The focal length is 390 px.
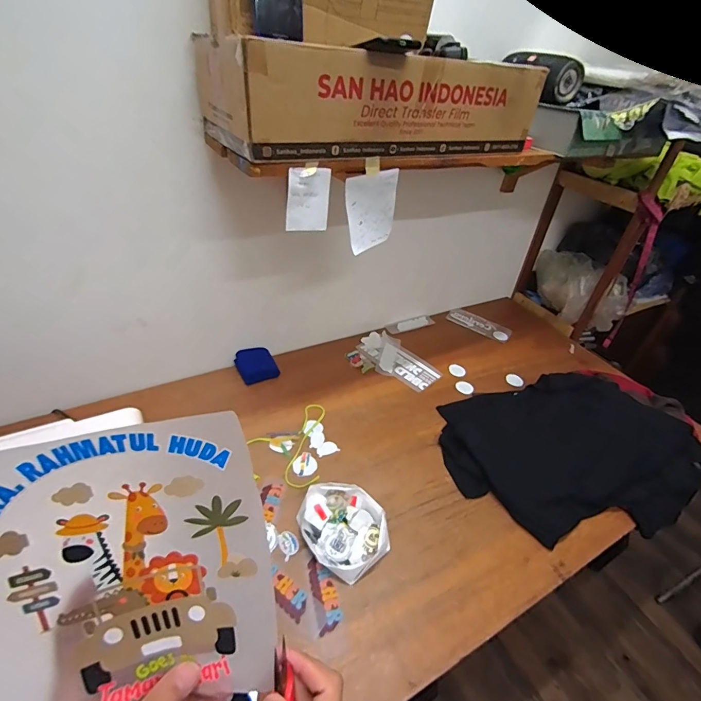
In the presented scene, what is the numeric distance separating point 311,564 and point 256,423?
0.389 meters

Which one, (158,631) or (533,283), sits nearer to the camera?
(158,631)

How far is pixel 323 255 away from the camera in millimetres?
1207

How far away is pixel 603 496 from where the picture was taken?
36.20 inches

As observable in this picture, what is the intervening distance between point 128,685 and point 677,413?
1.463 m

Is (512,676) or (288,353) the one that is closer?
(288,353)

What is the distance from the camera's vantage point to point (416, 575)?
0.800m

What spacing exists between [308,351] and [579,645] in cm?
148.9

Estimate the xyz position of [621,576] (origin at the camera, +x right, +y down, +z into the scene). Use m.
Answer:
(1.200, 1.001, 1.745)

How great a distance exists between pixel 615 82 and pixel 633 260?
770 millimetres

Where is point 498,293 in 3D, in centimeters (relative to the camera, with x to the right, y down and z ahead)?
(64.7, -24.9, 172.4)

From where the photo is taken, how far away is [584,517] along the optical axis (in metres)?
0.922

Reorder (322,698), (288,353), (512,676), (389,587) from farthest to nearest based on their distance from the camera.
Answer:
(512,676) > (288,353) > (389,587) > (322,698)

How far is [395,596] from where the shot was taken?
2.506ft

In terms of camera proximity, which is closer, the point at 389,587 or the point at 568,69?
the point at 389,587

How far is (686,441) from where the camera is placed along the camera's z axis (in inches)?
36.85

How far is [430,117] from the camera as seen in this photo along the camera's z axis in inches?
28.83

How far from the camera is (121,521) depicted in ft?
0.801

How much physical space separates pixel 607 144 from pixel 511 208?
48.3cm

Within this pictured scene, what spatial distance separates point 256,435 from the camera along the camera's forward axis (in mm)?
1025

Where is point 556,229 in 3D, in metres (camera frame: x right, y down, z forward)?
(0.858, -0.506, 1.644)

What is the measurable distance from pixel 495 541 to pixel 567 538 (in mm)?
177

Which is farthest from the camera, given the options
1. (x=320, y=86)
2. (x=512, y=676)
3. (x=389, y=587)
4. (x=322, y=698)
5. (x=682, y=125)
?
(x=512, y=676)
